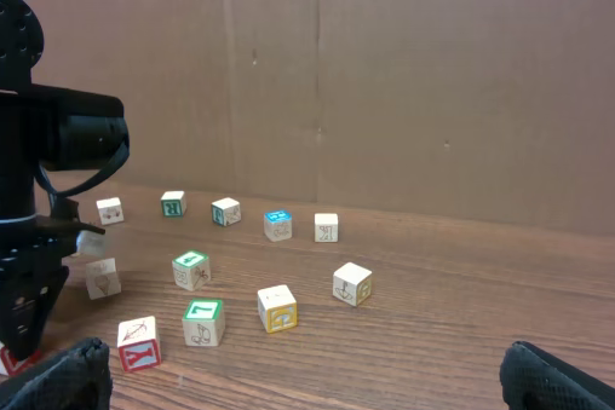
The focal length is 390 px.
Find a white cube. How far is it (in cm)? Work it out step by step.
Position in the image: (351, 289)
Endpoints: (352, 264), (352, 305)
Size in the image = 305 - 264 = 41 px
Actual size ~ 4.2 cm
Distance from the camera = focal length * actual size / size in the image = 390 * 4.2 / 41 = 40.0 cm
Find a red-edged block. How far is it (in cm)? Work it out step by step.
Position in the image: (139, 356)
Endpoints: (134, 319), (143, 368)
Size in the image = sqrt((143 - 134)**2 + (368 - 319)**2) = 50 px
Actual size ~ 4.1 cm
Distance from the camera = focal length * actual size / size in the image = 390 * 4.1 / 50 = 32.0 cm
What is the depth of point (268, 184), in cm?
66.5
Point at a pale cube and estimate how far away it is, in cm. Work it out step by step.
Position in the image: (203, 316)
Endpoints: (203, 299), (203, 345)
Size in the image = 345 - 299 = 46 px
Actual size ~ 4.0 cm
Distance from the camera = focal length * actual size / size in the image = 390 * 4.0 / 46 = 33.9 cm
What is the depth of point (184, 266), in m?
0.42
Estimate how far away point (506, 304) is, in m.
0.41
